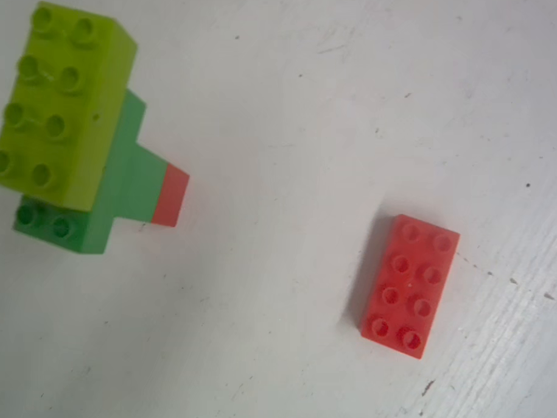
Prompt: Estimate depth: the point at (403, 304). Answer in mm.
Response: 216 millimetres

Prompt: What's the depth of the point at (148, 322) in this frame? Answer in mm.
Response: 246 millimetres

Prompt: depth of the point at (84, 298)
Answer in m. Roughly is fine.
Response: 0.25 metres

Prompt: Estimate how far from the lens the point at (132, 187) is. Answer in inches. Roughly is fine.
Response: 7 inches

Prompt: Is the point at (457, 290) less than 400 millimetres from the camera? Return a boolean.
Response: true

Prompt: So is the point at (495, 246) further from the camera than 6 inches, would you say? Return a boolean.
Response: true

